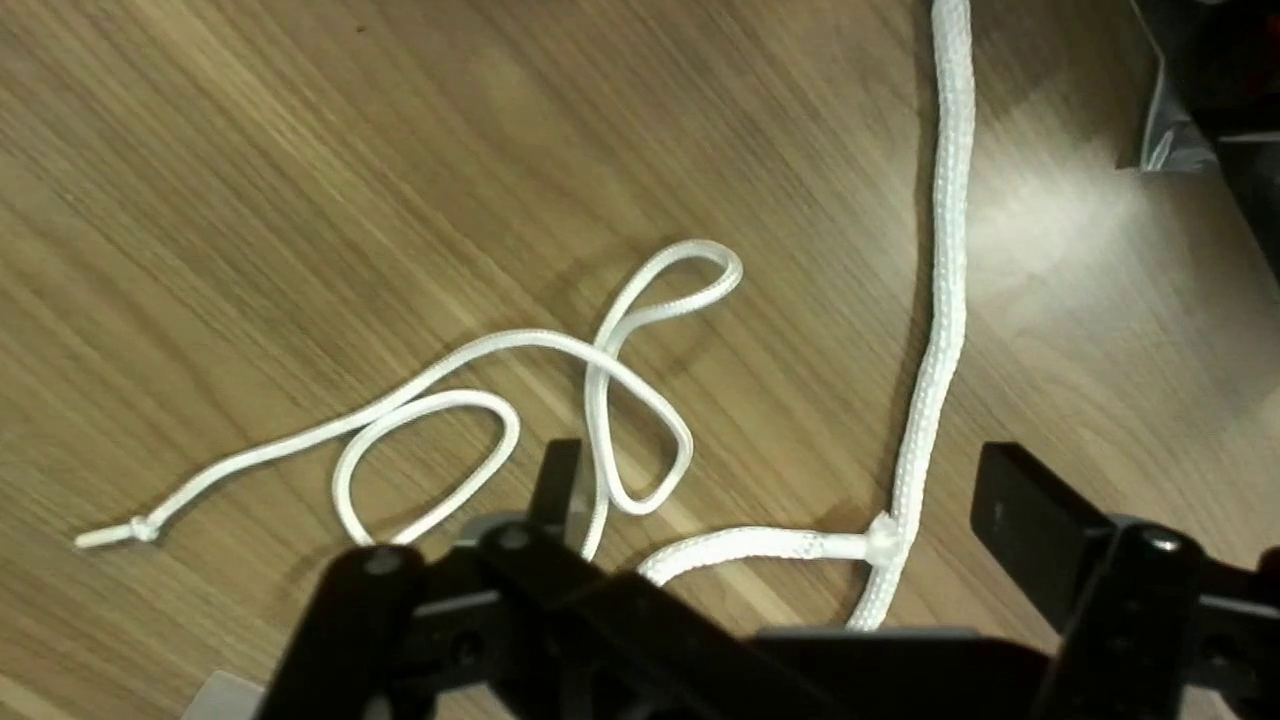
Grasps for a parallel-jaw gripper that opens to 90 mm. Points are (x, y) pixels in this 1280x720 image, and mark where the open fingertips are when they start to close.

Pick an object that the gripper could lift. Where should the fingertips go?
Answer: [[548, 452], [682, 343]]

